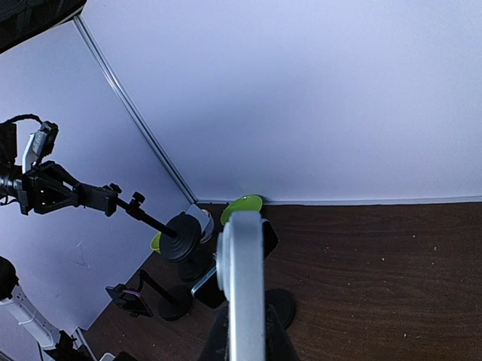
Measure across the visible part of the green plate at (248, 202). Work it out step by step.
Actual size: about 14.8 cm
Edge pixels: (221, 215), (261, 199)
Size in pixels = sqrt((261 - 221)^2 + (215 - 199)^2) = 43 px
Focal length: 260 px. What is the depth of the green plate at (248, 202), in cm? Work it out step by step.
Depth = focal length * actual size / size in pixels = 260 * 14.8 / 43 = 89.5 cm
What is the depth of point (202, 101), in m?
0.726
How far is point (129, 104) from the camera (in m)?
0.903
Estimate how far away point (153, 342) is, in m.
0.532
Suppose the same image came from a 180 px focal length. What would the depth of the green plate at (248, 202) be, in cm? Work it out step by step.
Depth = focal length * actual size / size in pixels = 180 * 14.8 / 43 = 62.0 cm
